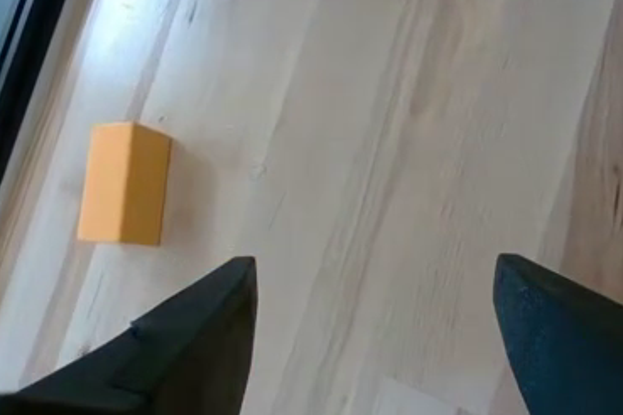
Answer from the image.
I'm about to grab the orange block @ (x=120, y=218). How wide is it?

3.8 cm

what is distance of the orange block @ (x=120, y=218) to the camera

26.7 cm

